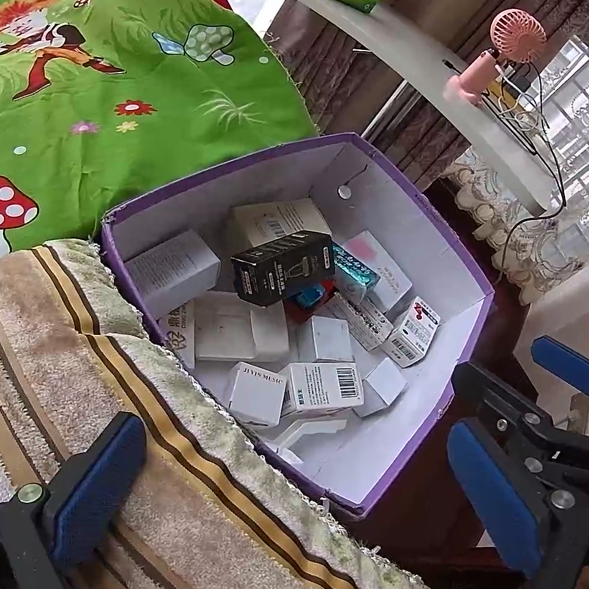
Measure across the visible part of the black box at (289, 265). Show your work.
Physical size: about 9.3 cm
Edges: (235, 287), (331, 249)
Apparent size = sqrt((331 - 235)^2 + (287 - 249)^2) = 103 px
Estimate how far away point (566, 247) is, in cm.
130.5
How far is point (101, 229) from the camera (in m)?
0.205
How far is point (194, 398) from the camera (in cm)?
14.1
